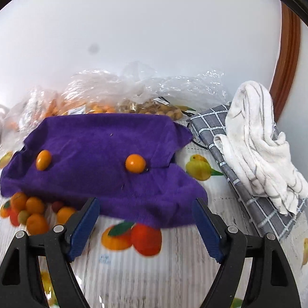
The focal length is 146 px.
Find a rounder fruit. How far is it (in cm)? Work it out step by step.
Pixel: (135, 163)
Endpoints: (126, 159), (145, 168)
Span in the image = √((145 - 126)² + (168 - 159)²) = 21 px
Real span ≈ 3.4 cm
Distance from the camera = focal length × real span / span in the image = 146 × 3.4 / 21 = 23.6 cm
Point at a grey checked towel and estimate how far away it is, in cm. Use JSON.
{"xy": [231, 174], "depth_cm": 21.8}
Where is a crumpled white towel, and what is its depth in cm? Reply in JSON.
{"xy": [259, 146], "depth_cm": 19.0}
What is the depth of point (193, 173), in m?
0.253
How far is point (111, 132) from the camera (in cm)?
31.7
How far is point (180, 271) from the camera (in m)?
0.146
